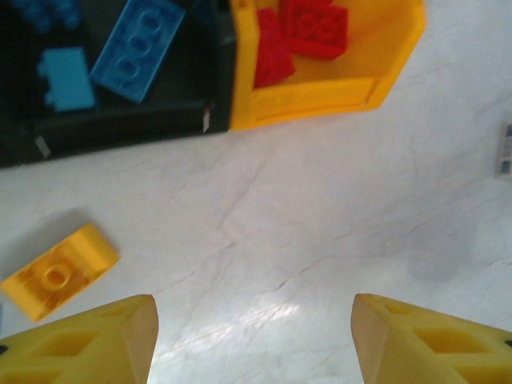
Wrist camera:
**Question:** Is the blue lego at (130, 59)'s center x pixel coordinate less than the chunky red plastic brick at (314, 26)'s?
**Answer:** yes

**Question:** Shifting the blue lego at (130, 59) which way, left or right in the camera view, would widen the horizontal gap between it and the chunky red plastic brick at (314, 26)?
**Answer:** left

